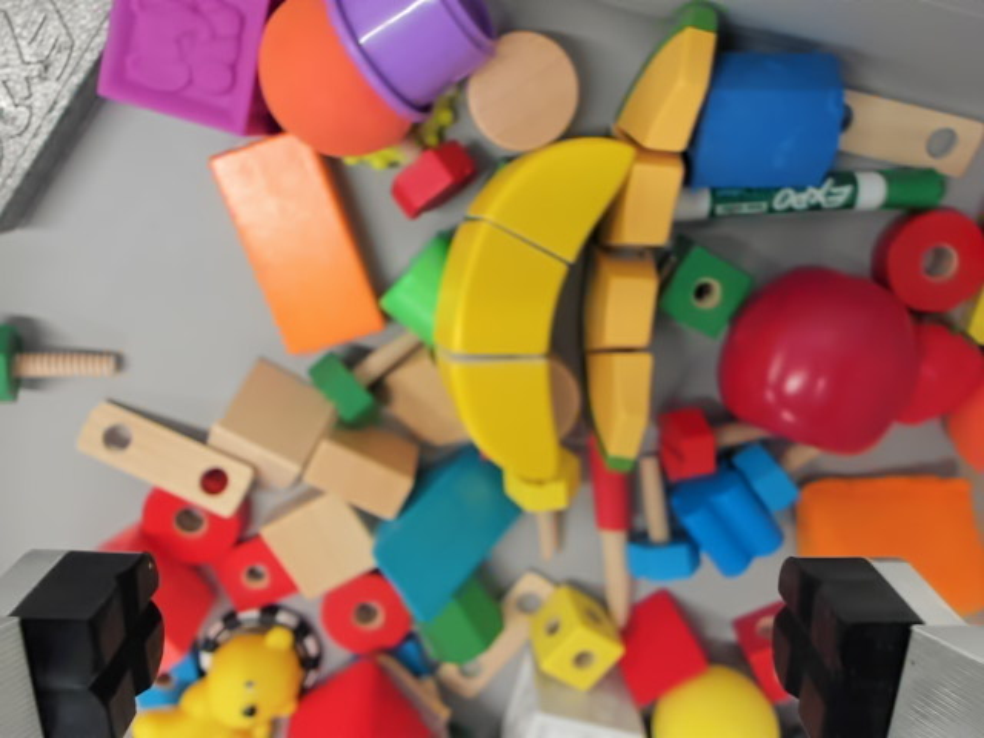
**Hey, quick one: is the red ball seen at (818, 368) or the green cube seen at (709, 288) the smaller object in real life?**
The green cube.

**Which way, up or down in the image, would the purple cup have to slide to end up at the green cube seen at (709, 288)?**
Down.

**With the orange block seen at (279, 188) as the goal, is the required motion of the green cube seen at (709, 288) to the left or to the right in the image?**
Left.

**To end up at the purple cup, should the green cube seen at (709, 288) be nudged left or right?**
Left.

